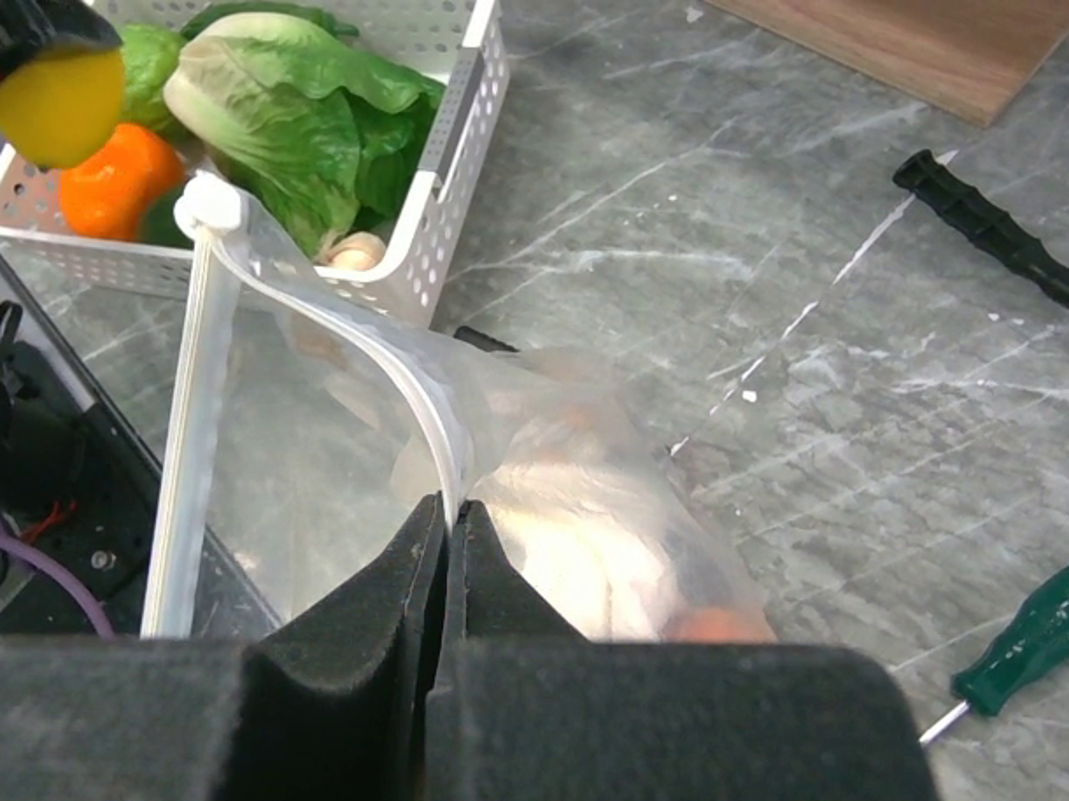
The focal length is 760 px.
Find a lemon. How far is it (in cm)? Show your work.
Position in the image: (51, 104)
Opposite edges: (52, 55), (57, 167)
Size in pixels = √((57 - 52)² + (167 - 55)²) = 112 px
Real size ≈ 5.1 cm
Depth = focal length · real size / size in pixels = 760 · 5.1 / 112 = 34.6 cm
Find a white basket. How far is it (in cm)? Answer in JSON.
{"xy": [433, 35], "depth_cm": 47.9}
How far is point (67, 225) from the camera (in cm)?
50.7
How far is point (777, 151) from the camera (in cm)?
42.8
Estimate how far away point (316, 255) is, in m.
0.436
